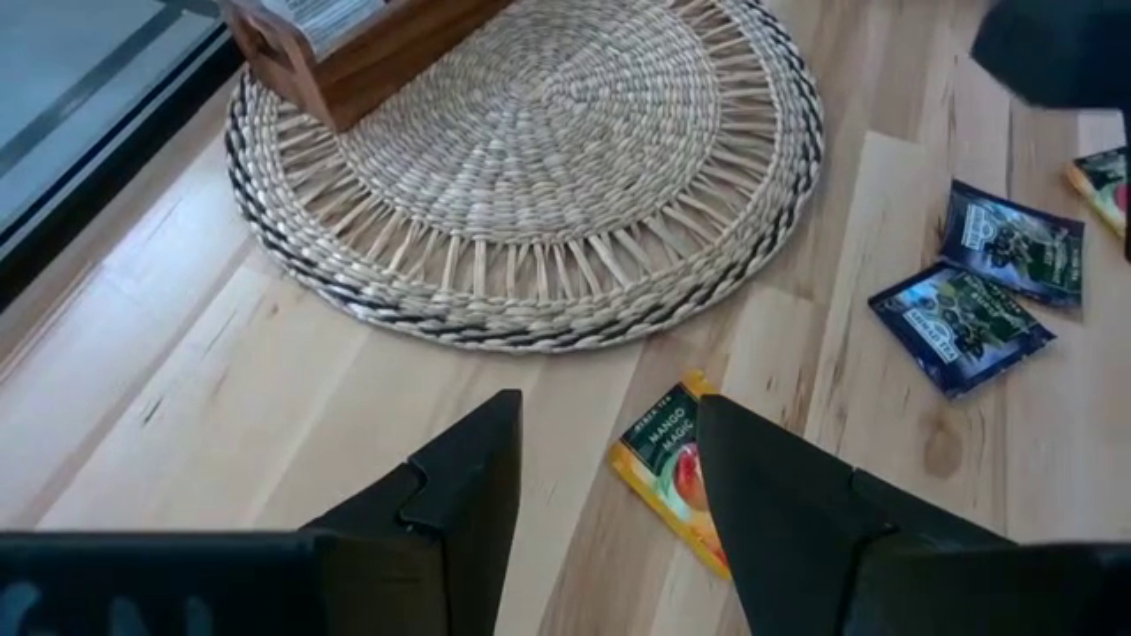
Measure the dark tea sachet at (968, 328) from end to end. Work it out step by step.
Real size ≈ 6.4 cm
Edge pixels: (921, 272), (1003, 370)
Apparent size = √((1003 − 921)² + (370 − 272)²) = 128 px
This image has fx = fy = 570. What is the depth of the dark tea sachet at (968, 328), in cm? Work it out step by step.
Distance = focal length × real size ÷ apparent size = 570 × 6.4 ÷ 128 = 28.5 cm
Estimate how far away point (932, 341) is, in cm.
29.9
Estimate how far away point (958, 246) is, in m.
0.327
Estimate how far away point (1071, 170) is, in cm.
35.6
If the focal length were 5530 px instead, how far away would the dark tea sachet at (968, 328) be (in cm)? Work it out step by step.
Distance = focal length × real size ÷ apparent size = 5530 × 6.4 ÷ 128 = 276.5 cm
